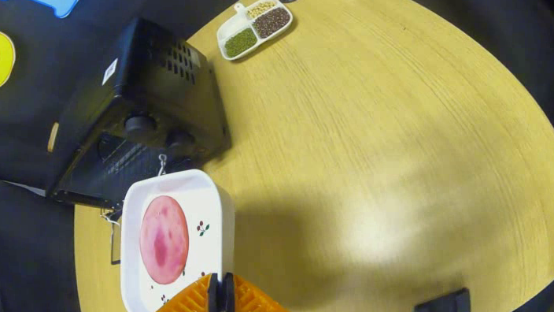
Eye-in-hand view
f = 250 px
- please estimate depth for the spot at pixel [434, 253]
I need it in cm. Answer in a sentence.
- Its depth is about 18.0 cm.
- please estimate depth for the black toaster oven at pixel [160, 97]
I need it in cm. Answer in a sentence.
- Its depth is about 26.5 cm.
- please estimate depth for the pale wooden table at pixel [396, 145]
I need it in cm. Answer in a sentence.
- Its depth is about 24.7 cm.
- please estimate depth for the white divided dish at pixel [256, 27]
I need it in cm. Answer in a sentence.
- Its depth is about 42.5 cm.
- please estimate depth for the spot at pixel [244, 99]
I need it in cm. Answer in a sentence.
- Its depth is about 40.2 cm.
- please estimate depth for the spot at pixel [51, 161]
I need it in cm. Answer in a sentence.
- Its depth is about 33.2 cm.
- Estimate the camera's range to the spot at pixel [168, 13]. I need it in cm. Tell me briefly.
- Depth: 52.2 cm.
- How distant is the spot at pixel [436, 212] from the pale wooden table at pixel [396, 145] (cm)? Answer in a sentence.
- My estimate is 9.0 cm.
